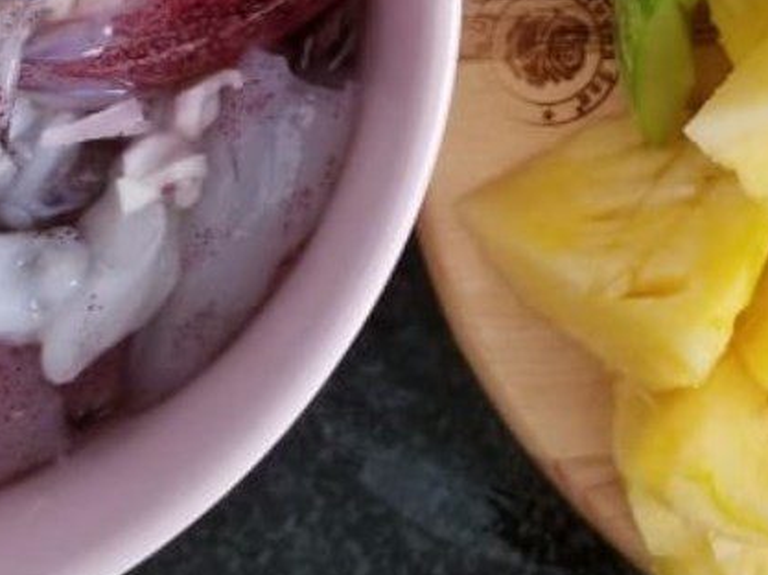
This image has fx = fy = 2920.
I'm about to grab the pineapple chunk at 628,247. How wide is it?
35 mm
